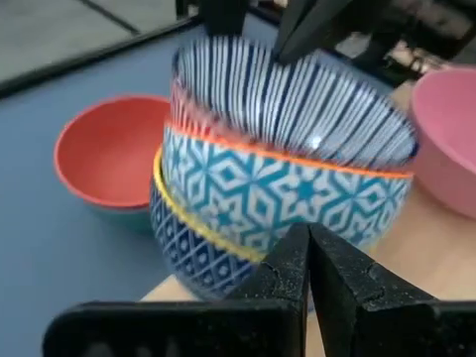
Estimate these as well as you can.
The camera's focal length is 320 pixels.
To face the light-blue bowl at [253, 193] head-on, the arm should shift in its camera frame up.
To face the darker blue patterned bowl at [189, 252] head-on, the arm should shift in its camera frame down.
The off-center distance of the light-blue bowl at [253, 193] from the gripper centerline is 18 mm to the left.
